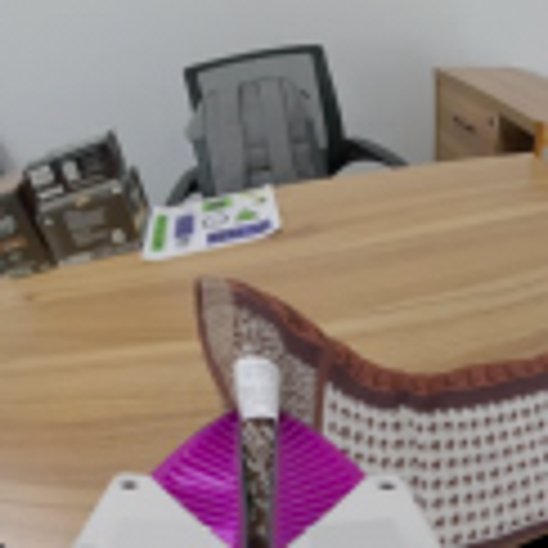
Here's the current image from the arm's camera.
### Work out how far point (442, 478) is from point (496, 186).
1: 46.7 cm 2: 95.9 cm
1

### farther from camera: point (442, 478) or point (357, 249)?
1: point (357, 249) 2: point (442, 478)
1

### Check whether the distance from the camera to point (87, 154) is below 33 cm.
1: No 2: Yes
1

